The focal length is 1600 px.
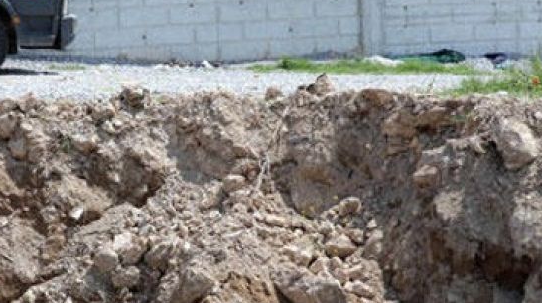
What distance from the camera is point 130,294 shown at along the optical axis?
9441mm

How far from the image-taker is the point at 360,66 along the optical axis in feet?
56.8

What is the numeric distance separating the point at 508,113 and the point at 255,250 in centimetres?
164

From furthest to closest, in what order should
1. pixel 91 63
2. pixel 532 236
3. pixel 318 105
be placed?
pixel 91 63, pixel 318 105, pixel 532 236

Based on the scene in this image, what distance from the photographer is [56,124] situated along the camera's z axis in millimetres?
10135

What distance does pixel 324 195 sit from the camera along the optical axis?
32.7ft

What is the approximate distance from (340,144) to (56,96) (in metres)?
2.39

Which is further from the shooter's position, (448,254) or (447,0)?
(447,0)

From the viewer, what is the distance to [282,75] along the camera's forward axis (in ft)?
52.3

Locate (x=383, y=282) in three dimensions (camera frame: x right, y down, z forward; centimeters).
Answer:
(65, 76, 928)

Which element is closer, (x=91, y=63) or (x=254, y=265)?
(x=254, y=265)

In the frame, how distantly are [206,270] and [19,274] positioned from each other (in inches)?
54.6

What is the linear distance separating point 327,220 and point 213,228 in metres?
0.73

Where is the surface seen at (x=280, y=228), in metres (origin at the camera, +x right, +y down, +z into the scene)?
(0.06, 0.47, 9.66)

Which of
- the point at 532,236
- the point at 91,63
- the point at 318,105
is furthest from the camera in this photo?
the point at 91,63

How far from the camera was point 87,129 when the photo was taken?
10.2m

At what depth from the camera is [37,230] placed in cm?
993

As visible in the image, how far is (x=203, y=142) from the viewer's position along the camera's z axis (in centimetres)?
1016

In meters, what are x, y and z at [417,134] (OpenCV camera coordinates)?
(0.88, -0.10, 9.68)

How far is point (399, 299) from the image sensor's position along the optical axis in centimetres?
916

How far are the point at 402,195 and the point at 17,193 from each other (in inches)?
94.3

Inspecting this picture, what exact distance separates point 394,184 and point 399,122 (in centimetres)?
37

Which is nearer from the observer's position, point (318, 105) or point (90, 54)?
point (318, 105)
